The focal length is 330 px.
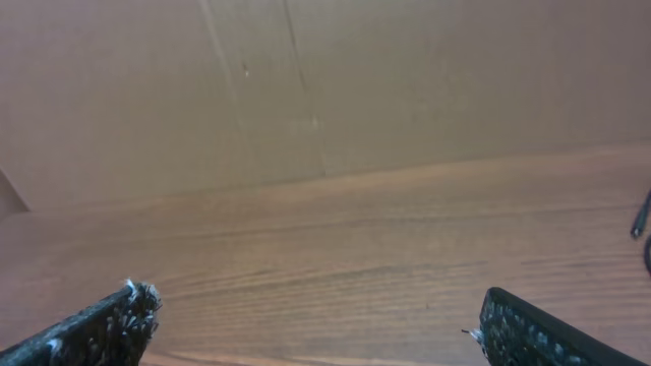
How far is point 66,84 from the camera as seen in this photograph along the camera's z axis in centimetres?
66.6

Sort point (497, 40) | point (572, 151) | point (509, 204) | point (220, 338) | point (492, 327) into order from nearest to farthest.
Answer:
point (492, 327), point (220, 338), point (509, 204), point (497, 40), point (572, 151)

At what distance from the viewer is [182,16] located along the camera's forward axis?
1.827 feet

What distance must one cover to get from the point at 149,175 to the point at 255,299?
0.482m

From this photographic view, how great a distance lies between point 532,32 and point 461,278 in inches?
14.70

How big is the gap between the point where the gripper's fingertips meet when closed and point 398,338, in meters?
0.247

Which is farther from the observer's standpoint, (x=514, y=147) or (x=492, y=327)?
(x=514, y=147)

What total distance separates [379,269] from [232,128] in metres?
0.405

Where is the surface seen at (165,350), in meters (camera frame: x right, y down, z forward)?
(-0.171, 0.183, 0.355)

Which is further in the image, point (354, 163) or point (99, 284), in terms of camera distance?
point (354, 163)

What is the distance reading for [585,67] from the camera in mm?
478

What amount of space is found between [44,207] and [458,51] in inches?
40.67

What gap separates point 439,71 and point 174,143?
0.526m

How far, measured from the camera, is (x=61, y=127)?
720 mm

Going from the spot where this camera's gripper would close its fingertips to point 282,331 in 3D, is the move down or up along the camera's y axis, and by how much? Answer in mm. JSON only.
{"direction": "down", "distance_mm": 122}

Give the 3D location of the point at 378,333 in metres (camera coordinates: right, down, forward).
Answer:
(0.053, 0.145, 0.314)

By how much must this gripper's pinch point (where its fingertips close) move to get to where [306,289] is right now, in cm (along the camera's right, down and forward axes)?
(-1.9, 9.2, 29.3)

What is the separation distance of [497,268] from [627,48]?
38.4 cm

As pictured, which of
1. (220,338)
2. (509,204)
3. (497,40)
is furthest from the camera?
(497,40)

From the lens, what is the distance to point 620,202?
393 mm

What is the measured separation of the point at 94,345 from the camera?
68 mm

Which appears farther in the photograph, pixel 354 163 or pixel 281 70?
pixel 354 163

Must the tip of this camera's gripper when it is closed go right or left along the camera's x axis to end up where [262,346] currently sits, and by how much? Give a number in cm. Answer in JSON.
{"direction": "left", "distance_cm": 6.0}

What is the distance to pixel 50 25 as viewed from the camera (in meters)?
0.611

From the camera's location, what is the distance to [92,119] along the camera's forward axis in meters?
0.693

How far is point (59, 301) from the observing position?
1.580 feet

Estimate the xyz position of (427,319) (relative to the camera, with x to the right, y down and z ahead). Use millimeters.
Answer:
(101, 132, 315)
